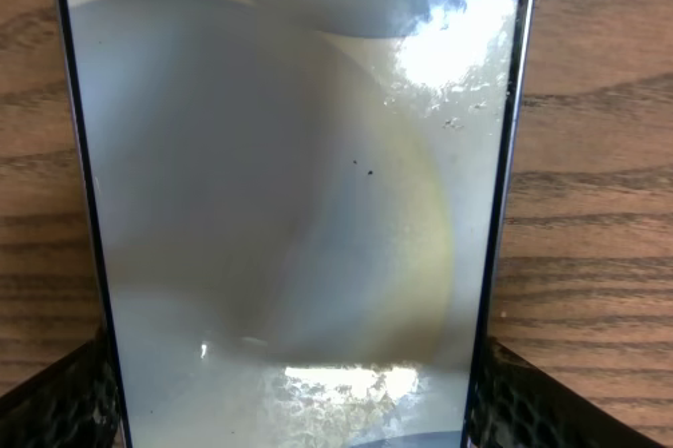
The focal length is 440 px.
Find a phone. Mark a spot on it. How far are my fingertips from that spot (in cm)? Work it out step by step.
Where the fingertips would meet: at (296, 362), depth ~ 9.5 cm
Phone: at (295, 94), depth ~ 7.5 cm
Ahead = object depth - fingertip depth = 7.5 - 9.5 = -2.0 cm
Right of the fingertips ~ 0.0 cm
Down from the fingertips ~ -5.3 cm
Distance = sqrt(ahead**2 + right**2 + down**2) = sqrt((-2.0)**2 + 0.0**2 + (-5.3)**2) = 5.7 cm
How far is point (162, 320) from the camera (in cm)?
8.7
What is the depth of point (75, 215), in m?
0.09
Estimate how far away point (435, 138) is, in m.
0.08
